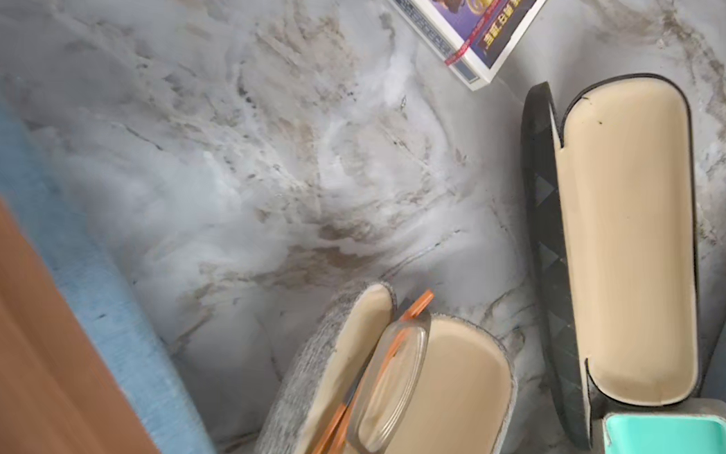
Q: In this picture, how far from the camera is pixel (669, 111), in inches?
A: 8 inches
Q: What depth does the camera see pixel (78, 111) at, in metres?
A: 0.19 metres
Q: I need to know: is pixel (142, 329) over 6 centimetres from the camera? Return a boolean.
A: True
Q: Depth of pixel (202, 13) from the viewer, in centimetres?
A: 19 centimetres
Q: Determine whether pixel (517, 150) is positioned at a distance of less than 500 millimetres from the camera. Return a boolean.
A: True
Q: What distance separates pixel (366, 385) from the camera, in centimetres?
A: 17 centimetres
